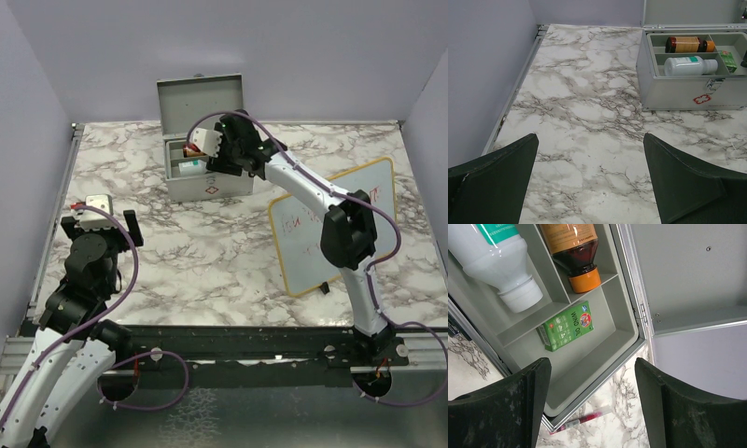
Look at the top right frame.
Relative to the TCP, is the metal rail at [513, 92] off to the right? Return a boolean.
False
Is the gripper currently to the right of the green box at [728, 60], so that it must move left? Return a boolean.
False
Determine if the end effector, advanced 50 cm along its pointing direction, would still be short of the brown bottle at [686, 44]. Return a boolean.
False
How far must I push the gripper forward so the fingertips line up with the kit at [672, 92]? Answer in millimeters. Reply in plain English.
Ignoring sideways offset, the kit at [672, 92] is ahead of the fingertips along the tool axis by 202 mm.
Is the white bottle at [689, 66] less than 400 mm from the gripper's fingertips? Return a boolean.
True
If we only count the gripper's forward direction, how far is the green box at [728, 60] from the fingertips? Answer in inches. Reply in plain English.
The gripper's remaining advance to be level with the green box at [728, 60] is 10.4 in.
